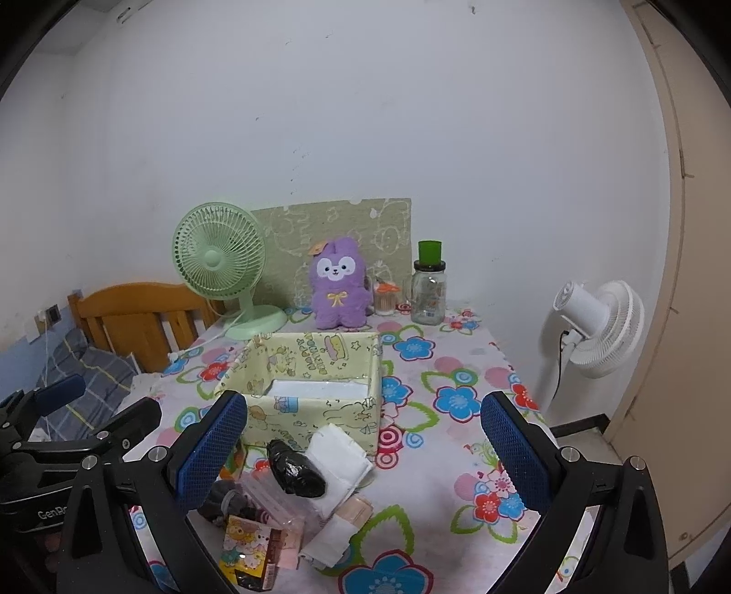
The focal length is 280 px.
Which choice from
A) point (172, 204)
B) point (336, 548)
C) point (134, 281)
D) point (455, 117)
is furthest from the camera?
point (134, 281)

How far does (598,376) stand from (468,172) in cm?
63.9

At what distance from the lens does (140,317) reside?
786 millimetres

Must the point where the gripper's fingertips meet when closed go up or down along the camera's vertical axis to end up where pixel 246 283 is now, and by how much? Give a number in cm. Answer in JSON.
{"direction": "up", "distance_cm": 9.9}

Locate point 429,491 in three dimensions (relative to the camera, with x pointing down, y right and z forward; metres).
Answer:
(0.200, 0.074, 0.263)

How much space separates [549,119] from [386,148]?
1.649 ft

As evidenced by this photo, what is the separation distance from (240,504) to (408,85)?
0.863 m

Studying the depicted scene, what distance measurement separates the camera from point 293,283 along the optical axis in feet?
2.485

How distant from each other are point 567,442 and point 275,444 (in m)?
1.331

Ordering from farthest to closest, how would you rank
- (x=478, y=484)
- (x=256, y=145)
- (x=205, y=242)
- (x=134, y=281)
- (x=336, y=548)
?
(x=134, y=281) > (x=256, y=145) > (x=205, y=242) > (x=478, y=484) > (x=336, y=548)

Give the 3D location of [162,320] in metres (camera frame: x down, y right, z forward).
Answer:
(0.026, -0.708, 0.811)

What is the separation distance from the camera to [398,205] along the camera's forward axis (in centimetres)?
66.5

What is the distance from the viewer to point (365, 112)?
0.567m

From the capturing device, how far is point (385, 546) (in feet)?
0.675

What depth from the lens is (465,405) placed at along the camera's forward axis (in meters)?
0.390

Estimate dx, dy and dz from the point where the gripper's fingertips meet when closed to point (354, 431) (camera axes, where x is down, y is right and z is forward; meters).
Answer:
(0.097, -0.011, 0.169)

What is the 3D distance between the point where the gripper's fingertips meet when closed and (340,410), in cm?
16.9

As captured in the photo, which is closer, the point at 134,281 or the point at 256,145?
the point at 256,145

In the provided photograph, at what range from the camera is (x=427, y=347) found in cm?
54.8

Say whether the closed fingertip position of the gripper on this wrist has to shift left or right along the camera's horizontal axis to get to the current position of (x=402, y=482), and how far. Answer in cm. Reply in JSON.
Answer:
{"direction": "right", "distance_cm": 4.3}

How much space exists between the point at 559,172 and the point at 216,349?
1.025m

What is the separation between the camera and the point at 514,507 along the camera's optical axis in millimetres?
220

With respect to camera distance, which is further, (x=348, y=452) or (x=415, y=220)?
(x=415, y=220)

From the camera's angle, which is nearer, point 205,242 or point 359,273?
point 205,242

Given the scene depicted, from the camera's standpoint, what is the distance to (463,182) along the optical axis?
0.629 m

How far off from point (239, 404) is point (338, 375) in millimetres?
344

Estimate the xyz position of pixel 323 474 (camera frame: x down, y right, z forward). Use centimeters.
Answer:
(16.4, -4.1, 24.9)
